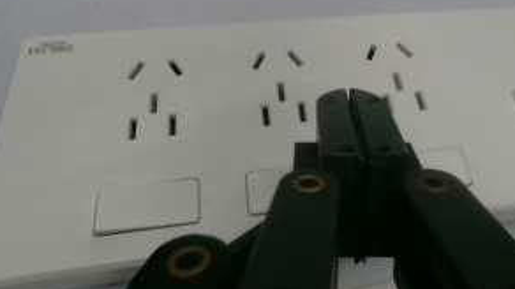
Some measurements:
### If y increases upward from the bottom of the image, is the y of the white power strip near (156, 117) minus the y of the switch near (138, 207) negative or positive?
Positive

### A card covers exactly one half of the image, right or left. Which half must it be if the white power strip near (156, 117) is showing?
Right

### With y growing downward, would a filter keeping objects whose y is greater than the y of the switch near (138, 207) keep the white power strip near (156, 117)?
No

